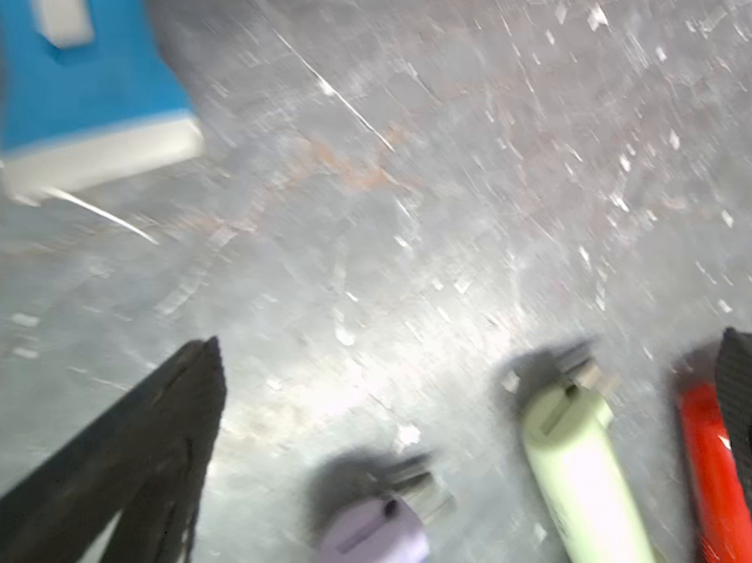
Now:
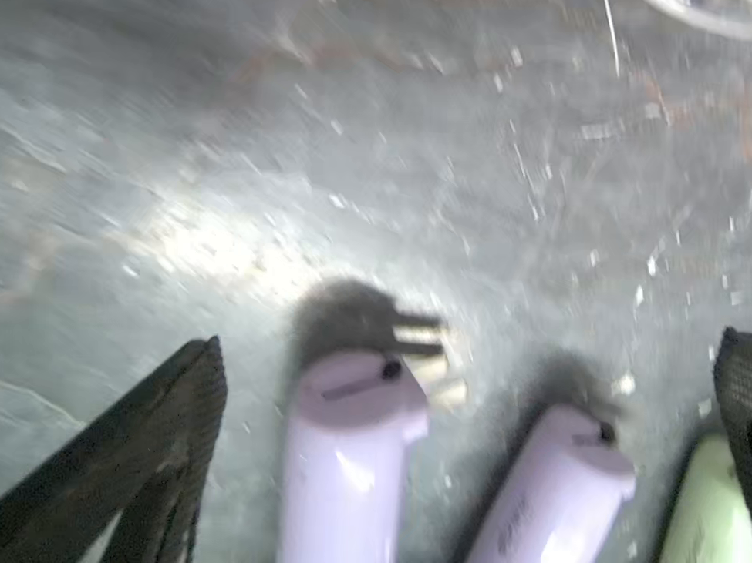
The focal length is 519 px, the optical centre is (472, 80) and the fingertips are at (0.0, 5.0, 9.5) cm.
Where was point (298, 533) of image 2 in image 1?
out of view
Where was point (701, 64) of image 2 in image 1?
[242, 163]
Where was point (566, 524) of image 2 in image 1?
out of view
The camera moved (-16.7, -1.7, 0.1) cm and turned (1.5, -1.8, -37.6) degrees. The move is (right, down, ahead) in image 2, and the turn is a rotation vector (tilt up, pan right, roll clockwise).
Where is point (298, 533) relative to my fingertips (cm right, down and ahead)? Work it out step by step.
Same point in image 1: out of view, so can't triangulate
Depth by eye ≈ 14.7 cm
Right of the camera ≈ -4.9 cm
Down from the camera ≈ 12.1 cm
From the fingertips = (right, down, depth) - fingertips = (-4.9, 12.1, 14.7) - (0.0, 5.0, 9.5) = (-4.9, 7.1, 5.2) cm
Would the fingertips close on that exact spot? no
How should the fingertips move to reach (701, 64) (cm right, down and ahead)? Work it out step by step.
Same point in image 1: (242, 163)
Lens distortion: small
Without the rotation = (242, 163) rotated by (-1.5, 1.8, 37.6) degrees = (253, 24)
Parallax in x = 253 - 701 = -448 px
Pixels from centre = 253 - 472 = -219 px
Depth = (focal length × move right - pixels from centre × move ahead) / parallax = (519 × (-16.7) - (-219) × 0.1) / (-448) = (-8667.3 - (-21.9)) / (-448) = -8645.4 / (-448) = 19.3 cm
Right of the camera = (x - centre x) × depth / focal length = (701 - 472) × 19.3 / 519 = 8.5 cm
Down from the camera = (y - centre y) × depth / focal length = (64 - 80) × 19.3 / 519 = -0.6 cm
From the fingertips = (right, down, depth) - fingertips = (8.5, -0.6, 19.3) - (0.0, 5.0, 9.5) = (8.5, -5.6, 9.8) cm
Would the fingertips close on that exact spot? no
